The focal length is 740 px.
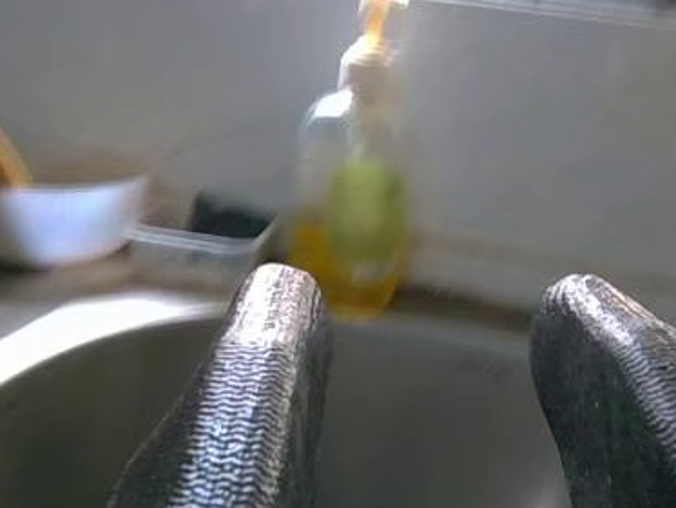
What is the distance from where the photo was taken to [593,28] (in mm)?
436

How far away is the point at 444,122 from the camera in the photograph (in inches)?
18.66

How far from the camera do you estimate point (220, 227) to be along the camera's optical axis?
19.63 inches

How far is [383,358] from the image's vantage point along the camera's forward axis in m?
0.454

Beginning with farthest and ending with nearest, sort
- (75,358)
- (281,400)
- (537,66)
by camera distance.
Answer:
(537,66), (75,358), (281,400)

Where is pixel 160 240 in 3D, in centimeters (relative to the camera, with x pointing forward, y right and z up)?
(45.6, -10.8, 0.8)

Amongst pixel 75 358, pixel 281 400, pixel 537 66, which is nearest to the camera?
pixel 281 400

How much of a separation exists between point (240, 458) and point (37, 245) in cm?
43.0

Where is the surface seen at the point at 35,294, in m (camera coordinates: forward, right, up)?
(0.433, -0.175, -0.023)

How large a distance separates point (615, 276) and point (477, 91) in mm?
149

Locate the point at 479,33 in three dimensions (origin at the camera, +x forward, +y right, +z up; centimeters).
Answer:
(45.5, 8.9, 13.8)

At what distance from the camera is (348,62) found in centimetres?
42.6

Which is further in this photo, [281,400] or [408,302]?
[408,302]

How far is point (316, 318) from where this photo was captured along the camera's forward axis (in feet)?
0.298

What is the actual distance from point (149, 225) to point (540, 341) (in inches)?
16.71

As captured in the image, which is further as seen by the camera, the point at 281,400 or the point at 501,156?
the point at 501,156

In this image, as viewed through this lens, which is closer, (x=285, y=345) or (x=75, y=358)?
(x=285, y=345)

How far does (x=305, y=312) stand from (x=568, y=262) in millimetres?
417

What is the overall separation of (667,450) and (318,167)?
385 millimetres

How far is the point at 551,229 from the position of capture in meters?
0.472

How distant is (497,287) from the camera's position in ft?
1.611

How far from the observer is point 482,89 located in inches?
18.20

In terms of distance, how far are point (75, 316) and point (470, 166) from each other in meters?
0.256
